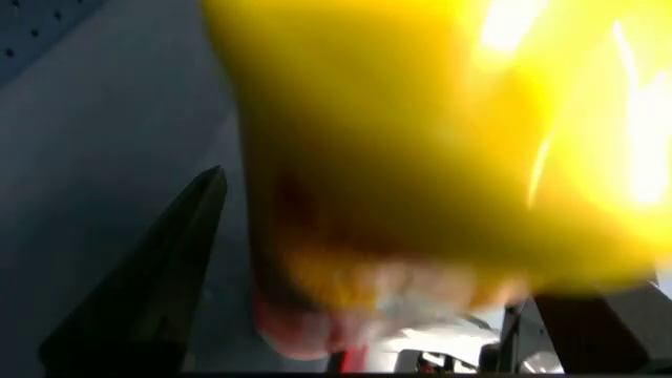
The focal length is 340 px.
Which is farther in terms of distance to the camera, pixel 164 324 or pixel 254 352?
pixel 254 352

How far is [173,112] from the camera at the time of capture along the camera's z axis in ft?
0.875

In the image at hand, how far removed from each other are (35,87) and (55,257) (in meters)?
0.141

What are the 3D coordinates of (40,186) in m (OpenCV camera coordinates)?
(-0.190, -0.007, 0.221)

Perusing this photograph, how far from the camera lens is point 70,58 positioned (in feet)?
0.902

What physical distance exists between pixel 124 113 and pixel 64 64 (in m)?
0.071

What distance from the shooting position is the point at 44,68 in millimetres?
265

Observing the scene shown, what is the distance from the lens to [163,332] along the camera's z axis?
0.254 feet

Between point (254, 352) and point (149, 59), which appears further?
point (149, 59)

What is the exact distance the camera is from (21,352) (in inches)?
7.17

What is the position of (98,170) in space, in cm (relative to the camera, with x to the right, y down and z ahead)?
(-16.1, -1.8, 23.4)

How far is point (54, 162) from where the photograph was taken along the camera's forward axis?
0.230m

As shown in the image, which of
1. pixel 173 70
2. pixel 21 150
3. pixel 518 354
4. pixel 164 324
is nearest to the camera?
pixel 164 324

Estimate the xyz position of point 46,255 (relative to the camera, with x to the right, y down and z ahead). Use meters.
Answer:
(-0.172, 0.035, 0.205)

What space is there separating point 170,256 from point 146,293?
0.011 m

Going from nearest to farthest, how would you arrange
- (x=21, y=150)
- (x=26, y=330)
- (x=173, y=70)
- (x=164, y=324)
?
(x=164, y=324) < (x=26, y=330) < (x=21, y=150) < (x=173, y=70)

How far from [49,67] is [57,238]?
0.488 ft

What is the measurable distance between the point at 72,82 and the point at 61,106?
25 mm

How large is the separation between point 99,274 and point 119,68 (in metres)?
0.172

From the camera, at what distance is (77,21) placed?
291 mm

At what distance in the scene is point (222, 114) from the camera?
27.3 cm

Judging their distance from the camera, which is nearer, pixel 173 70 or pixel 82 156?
pixel 82 156

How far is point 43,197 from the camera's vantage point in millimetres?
218
